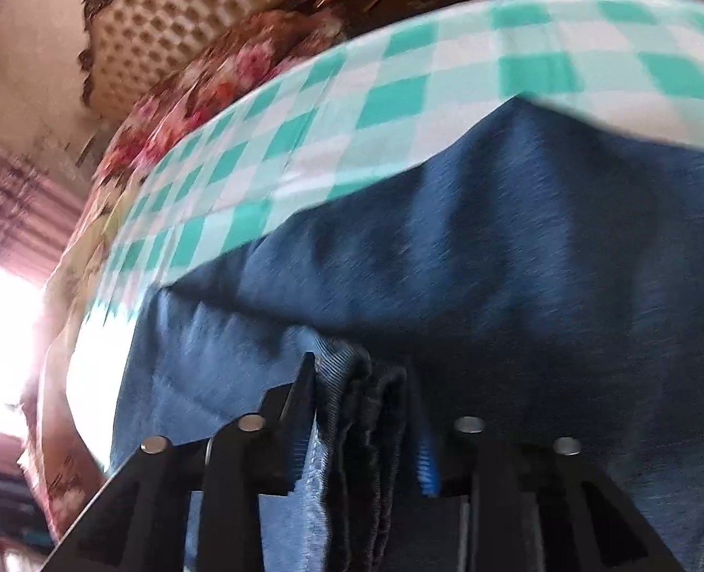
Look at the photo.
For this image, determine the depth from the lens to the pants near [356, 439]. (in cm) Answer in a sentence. Seen from the camera, the pants near [356, 439] lie at a depth of 10.7 centimetres.
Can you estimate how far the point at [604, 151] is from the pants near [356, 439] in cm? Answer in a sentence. The real-world distance between the pants near [356, 439] and the point at [604, 151] is approximately 15.2 centimetres.
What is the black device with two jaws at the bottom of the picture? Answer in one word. Gripper
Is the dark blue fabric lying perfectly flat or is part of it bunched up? Partly bunched up
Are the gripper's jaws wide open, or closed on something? Closed on fabric
